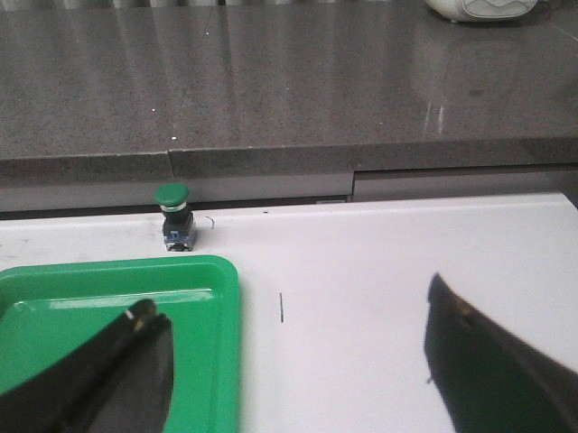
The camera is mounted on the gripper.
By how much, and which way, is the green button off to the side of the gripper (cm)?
left: 13
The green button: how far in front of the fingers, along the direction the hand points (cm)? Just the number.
37
